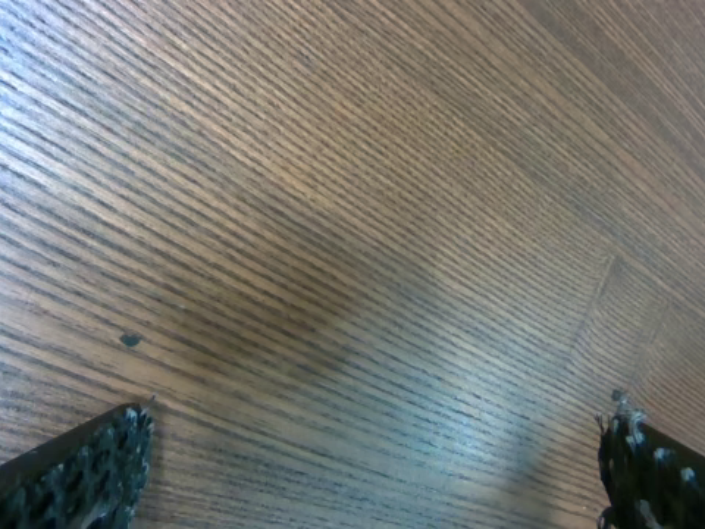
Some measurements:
Looking through the camera, the point at column 472, row 375 is about 14 centimeters away.
The segment joining the point at column 298, row 112 and the point at column 400, row 453 has a length of 9 centimeters.
The vector from the point at column 43, row 184 to the point at column 416, row 331 has a length of 9 centimeters.
The range from the camera to the point at column 400, row 453 is 13 centimeters.
